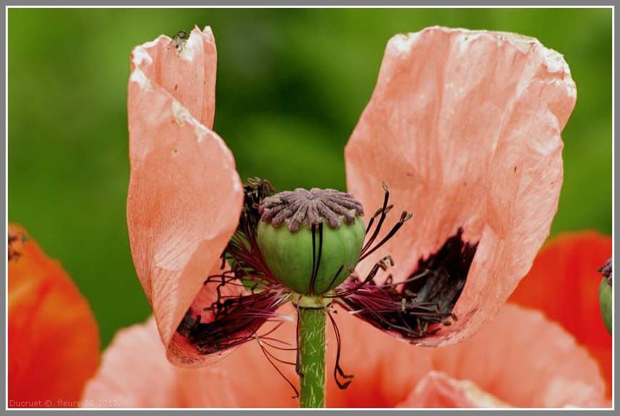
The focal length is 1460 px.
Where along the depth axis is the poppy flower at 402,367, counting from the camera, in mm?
379 mm
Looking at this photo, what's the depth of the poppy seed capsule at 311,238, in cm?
30.7 cm
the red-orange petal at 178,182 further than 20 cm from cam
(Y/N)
Y
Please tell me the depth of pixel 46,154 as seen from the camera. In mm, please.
503 mm
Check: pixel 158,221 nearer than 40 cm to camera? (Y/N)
Y
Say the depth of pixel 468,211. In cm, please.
35.6 cm
